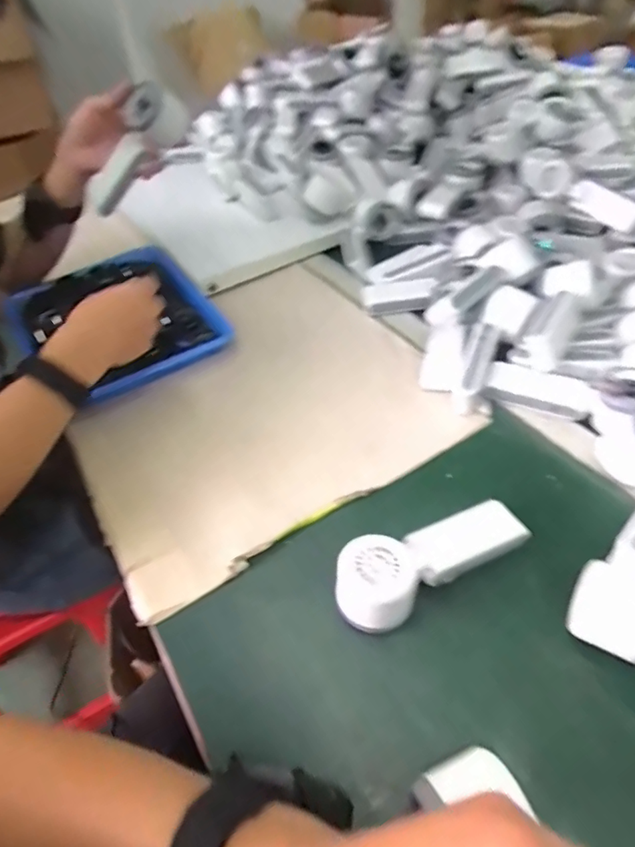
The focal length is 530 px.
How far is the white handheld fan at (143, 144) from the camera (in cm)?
67.1
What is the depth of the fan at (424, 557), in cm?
43.7
